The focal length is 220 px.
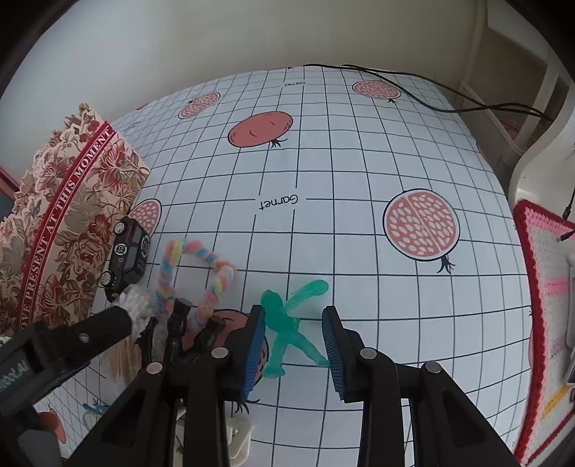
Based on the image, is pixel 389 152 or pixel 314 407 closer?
pixel 314 407

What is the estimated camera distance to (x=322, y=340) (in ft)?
0.42

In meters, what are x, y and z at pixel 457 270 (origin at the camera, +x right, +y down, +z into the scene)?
(0.122, 0.012, 0.130)

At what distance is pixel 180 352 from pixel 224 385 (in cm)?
6.2

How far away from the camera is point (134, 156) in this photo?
17.8 cm

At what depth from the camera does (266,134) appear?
0.662ft

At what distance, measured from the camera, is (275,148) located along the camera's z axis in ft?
0.63

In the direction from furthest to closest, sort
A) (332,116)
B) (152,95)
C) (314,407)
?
1. (152,95)
2. (332,116)
3. (314,407)

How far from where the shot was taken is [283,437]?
10.5cm

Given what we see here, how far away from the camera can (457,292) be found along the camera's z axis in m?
0.12

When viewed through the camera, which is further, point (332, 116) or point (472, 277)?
point (332, 116)

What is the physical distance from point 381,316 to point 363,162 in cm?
12.7

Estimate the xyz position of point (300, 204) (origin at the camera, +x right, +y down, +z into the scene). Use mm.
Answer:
(7, -37, 164)

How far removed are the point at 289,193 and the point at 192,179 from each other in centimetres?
10.1

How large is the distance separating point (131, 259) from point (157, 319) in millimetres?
56

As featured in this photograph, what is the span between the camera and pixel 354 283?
0.14m

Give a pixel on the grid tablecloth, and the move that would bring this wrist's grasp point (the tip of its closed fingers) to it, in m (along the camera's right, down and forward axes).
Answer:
(359, 187), offset (0.053, -0.090, 0.035)

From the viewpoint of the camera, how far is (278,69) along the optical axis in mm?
271
